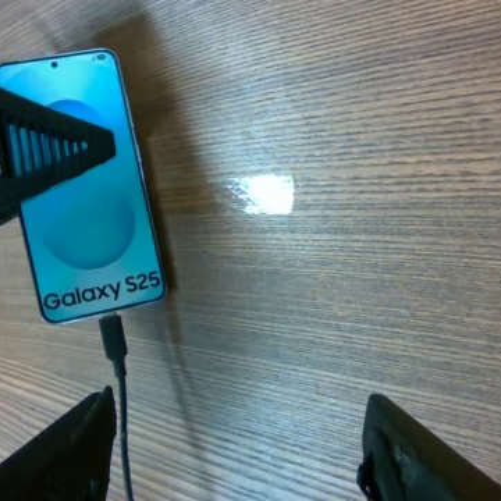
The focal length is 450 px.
<question>how far do I still have to push forward to be even with the phone near column 86, row 221
Reply in plain English.</question>
<answer>Close to 16 cm.</answer>
<question>Tell me whether the phone near column 86, row 221 is left or right of the end effector. Reply in plain English.</question>
<answer>It's left for the phone near column 86, row 221.</answer>
